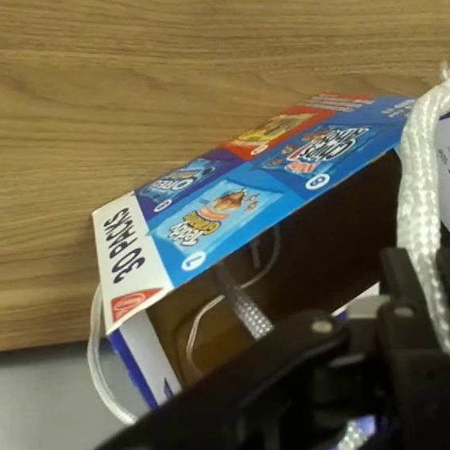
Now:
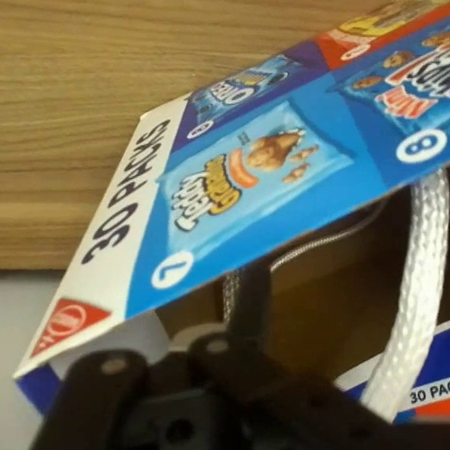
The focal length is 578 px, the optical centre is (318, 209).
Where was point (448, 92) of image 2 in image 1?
[324, 158]
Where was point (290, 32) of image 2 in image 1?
[200, 144]
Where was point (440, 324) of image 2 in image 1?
hidden
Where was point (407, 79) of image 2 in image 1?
[299, 157]
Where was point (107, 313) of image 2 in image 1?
[159, 288]
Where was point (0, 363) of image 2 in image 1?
out of view
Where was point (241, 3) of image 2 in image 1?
[166, 127]
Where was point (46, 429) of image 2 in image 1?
on the gripper
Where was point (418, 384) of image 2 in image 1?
hidden
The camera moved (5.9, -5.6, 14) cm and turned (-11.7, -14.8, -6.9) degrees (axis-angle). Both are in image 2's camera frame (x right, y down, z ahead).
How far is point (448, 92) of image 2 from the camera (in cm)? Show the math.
Same point in image 1: (324, 158)
Lens distortion: small
Corrected for the turn = (324, 158) rotated by (11.7, 14.8, 6.9) degrees = (495, 41)
Parallax in y = 41 - 92 = -51 px
Pixels from centre = 41 - 209 = -168 px
Depth = (focal length · move down - pixels from centre · move ahead) / parallax = (578 · (-5.6) - (-168) · 14) / (-51) = (-3236.8 - (-2352)) / (-51) = -884.8 / (-51) = 17.3 cm
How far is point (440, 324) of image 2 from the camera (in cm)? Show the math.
Same point in image 1: hidden, so can't triangulate
Depth ≈ 28.1 cm
